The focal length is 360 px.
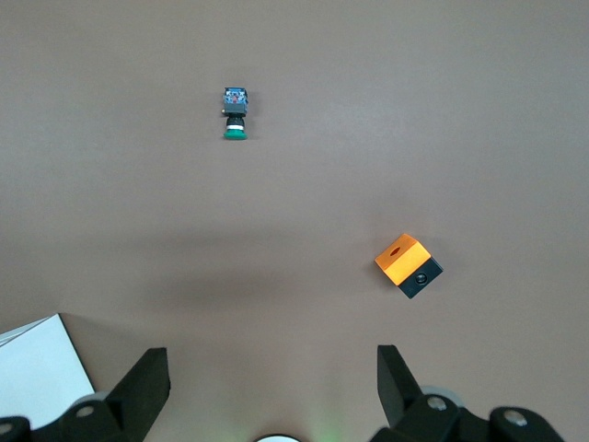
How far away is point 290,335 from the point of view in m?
0.660

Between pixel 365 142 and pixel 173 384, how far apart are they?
1.882ft

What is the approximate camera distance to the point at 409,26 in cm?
57.4

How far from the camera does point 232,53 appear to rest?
1.916ft

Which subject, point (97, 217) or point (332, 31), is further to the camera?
point (97, 217)

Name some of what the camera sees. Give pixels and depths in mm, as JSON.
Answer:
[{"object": "green-capped button", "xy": [236, 112], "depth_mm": 575}, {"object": "orange-and-black block", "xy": [407, 265], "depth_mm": 560}]

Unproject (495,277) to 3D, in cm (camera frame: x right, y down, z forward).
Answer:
(35.9, 10.0, 63.8)

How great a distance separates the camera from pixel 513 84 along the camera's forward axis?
586 millimetres

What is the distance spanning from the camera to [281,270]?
0.640 m

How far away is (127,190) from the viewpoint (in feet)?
2.034

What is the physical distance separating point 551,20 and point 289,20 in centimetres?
42.3

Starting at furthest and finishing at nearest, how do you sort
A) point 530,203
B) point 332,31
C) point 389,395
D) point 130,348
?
point 130,348 → point 530,203 → point 332,31 → point 389,395

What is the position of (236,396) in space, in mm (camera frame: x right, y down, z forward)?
(-117, 334, 681)

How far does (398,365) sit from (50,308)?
728mm

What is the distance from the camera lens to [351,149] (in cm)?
60.6

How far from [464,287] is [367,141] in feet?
1.039

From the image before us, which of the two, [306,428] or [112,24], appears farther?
[306,428]

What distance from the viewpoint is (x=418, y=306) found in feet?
2.126
